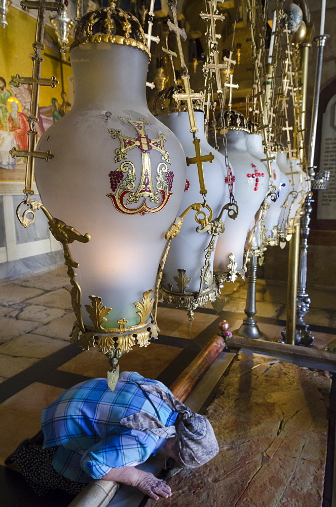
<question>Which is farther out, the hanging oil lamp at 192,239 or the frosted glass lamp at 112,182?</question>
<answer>The hanging oil lamp</answer>
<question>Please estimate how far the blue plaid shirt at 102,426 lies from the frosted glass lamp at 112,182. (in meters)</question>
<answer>Approximately 1.46 m</answer>
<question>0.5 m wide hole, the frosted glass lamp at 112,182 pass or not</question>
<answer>Yes</answer>
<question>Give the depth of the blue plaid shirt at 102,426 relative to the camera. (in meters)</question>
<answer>Approximately 2.11 m</answer>
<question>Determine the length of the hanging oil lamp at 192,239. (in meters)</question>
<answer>Approximately 0.63 m</answer>
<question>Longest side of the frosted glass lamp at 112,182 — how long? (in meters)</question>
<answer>Approximately 0.75 m</answer>
